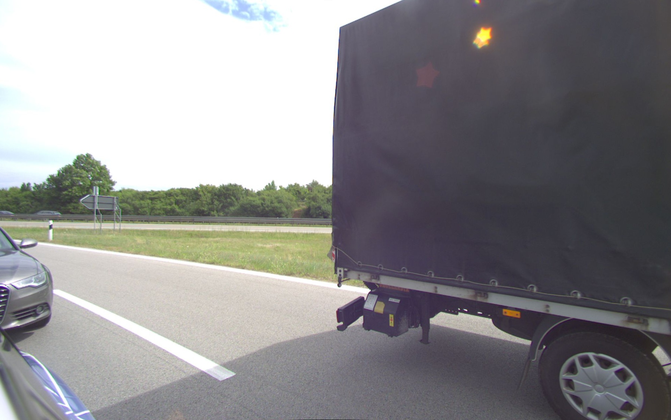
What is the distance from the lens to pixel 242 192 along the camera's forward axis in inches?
2634

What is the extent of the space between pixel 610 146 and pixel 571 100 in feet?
1.12

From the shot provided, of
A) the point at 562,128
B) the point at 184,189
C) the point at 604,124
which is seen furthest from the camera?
the point at 184,189

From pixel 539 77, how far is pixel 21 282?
5.57m

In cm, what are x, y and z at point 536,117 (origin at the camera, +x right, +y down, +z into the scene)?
(135, -58, 228)

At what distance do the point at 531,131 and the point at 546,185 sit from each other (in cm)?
36

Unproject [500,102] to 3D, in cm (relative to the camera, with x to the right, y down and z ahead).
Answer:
(117, -71, 238)

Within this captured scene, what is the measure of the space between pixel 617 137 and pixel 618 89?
27cm

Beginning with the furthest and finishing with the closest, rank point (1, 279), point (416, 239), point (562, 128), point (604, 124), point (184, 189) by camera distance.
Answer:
point (184, 189) → point (1, 279) → point (416, 239) → point (562, 128) → point (604, 124)

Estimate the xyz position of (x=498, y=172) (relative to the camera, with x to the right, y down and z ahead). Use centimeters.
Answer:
(115, -24, 239)

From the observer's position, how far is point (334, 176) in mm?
3387

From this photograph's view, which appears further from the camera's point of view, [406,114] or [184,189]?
[184,189]

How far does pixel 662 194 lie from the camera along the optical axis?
1.88m

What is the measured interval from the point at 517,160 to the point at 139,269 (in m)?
9.65

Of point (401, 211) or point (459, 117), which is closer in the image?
point (459, 117)

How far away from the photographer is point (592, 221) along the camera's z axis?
205cm

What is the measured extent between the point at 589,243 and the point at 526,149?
2.22ft

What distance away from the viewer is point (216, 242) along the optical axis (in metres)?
22.4

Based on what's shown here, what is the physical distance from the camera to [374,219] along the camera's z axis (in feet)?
10.2

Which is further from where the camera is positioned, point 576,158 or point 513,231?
point 513,231

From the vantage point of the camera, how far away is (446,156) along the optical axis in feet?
8.67

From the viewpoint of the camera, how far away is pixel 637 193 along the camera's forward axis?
6.34 feet

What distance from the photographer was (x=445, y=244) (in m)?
2.67
